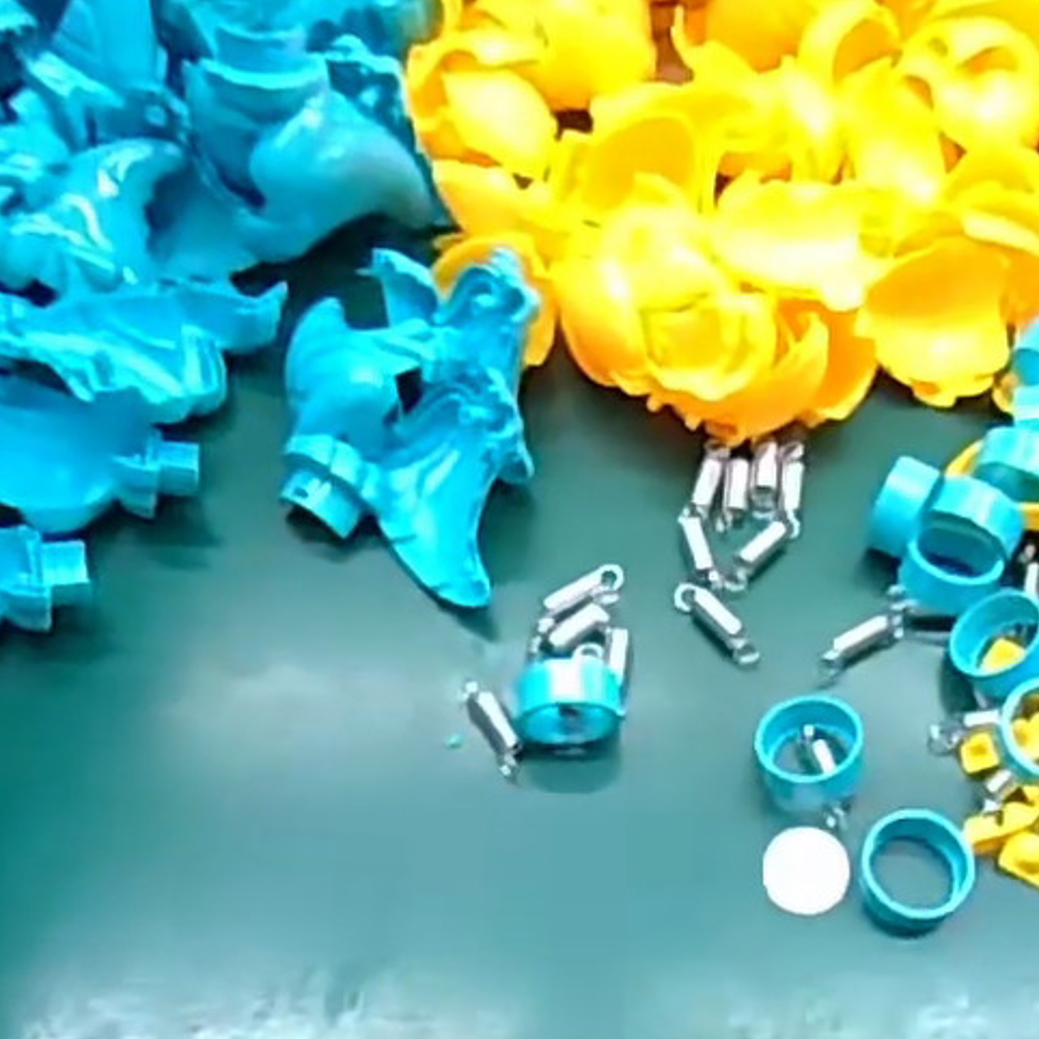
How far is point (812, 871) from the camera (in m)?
0.32
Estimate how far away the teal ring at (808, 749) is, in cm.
32.7
